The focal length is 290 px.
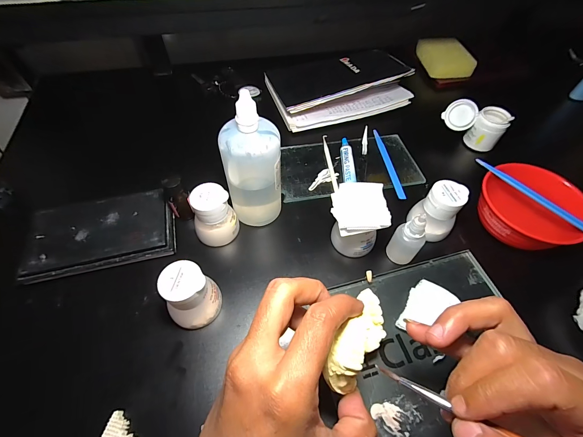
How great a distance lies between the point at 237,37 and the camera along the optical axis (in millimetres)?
558

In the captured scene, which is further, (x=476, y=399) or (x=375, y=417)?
(x=375, y=417)

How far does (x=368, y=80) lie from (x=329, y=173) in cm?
16.9

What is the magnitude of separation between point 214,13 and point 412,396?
65.6 cm

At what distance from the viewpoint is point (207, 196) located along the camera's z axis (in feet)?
0.98

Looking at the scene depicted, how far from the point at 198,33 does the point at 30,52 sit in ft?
0.90

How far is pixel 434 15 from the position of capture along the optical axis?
0.55m

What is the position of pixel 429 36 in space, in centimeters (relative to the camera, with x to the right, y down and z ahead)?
(27.3, -36.0, 56.6)

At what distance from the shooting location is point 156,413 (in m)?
0.24

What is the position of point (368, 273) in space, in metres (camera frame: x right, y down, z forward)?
(0.081, 0.058, 0.302)

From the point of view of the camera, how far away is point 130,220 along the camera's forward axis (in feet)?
1.07

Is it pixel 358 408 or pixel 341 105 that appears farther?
pixel 341 105

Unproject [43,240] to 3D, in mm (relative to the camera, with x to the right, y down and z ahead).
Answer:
(-268, 23, 309)

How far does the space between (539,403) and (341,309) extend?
0.10 meters

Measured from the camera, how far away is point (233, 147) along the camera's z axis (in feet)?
0.85

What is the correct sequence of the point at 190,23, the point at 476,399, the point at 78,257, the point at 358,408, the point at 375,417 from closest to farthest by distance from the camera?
the point at 476,399, the point at 358,408, the point at 375,417, the point at 78,257, the point at 190,23

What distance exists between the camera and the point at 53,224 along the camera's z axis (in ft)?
1.05

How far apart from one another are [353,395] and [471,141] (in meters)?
0.40

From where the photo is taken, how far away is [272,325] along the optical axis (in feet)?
0.54

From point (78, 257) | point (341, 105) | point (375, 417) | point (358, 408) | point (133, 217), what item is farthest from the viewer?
point (341, 105)

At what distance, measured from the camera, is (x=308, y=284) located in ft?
0.61

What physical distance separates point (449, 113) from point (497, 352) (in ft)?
1.26

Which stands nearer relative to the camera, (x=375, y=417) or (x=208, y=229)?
(x=375, y=417)
